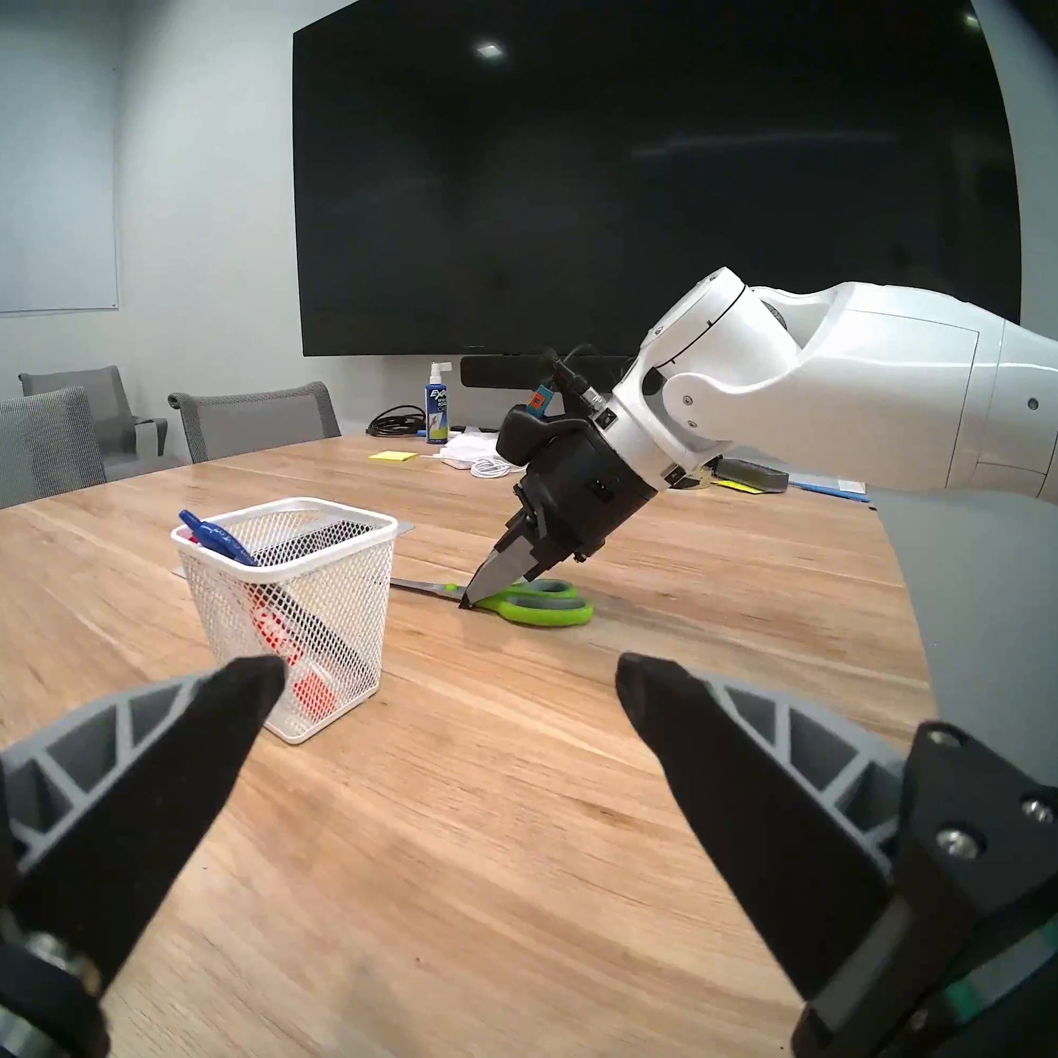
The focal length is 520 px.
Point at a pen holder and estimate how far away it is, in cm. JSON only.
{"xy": [310, 608], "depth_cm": 25.0}
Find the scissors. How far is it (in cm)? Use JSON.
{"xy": [546, 604], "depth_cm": 39.8}
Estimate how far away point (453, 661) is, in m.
0.35
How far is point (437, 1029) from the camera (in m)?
0.14
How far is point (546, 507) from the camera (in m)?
0.36
